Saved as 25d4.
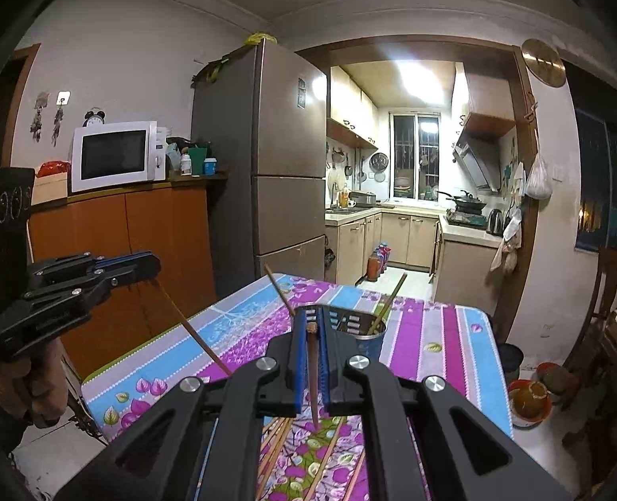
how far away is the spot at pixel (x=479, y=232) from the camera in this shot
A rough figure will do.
About 156 centimetres

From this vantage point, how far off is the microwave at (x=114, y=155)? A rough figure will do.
About 62 centimetres

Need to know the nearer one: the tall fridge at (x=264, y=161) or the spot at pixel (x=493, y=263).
The tall fridge at (x=264, y=161)

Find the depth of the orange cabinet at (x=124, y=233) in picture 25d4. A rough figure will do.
About 72 centimetres

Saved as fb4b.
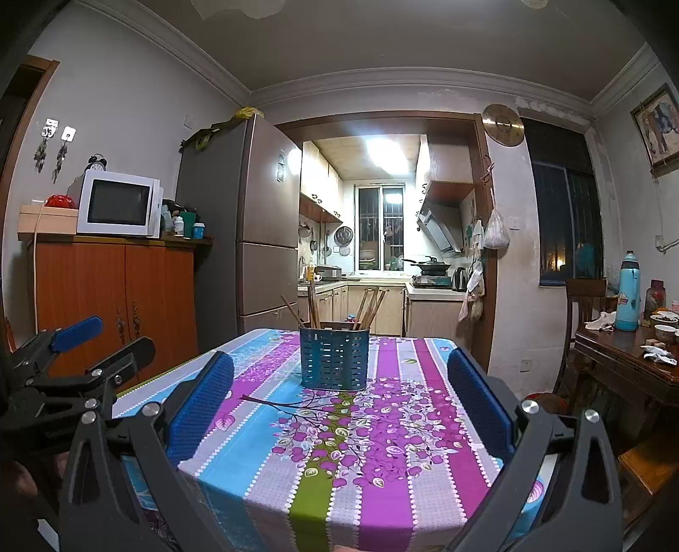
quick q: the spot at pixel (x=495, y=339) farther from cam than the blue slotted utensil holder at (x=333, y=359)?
Yes

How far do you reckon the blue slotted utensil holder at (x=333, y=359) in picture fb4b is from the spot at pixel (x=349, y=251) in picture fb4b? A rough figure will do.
About 340 centimetres

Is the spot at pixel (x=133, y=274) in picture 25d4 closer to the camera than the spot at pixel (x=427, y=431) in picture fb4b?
Yes

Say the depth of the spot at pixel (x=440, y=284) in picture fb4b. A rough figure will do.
About 233 centimetres

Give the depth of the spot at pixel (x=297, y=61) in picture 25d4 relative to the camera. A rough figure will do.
About 98 centimetres

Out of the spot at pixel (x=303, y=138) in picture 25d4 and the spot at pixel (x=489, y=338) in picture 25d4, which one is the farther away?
The spot at pixel (x=303, y=138) in picture 25d4

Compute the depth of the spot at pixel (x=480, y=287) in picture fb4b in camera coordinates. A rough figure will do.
About 154 centimetres

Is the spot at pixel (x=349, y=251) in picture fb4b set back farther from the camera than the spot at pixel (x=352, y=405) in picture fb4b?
Yes

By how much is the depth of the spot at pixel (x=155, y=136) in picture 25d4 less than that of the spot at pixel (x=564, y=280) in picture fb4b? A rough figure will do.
69 centimetres

